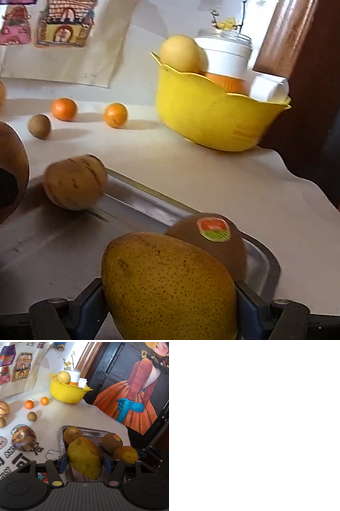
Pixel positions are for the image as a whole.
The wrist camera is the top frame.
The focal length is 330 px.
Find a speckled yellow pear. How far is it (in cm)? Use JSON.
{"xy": [170, 298], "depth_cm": 11.0}
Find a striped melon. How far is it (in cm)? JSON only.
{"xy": [76, 182], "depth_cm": 23.2}
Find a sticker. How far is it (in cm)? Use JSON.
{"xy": [214, 229], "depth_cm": 19.4}
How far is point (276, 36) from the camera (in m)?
0.479
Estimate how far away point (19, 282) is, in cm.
17.9
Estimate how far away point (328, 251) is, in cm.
32.7
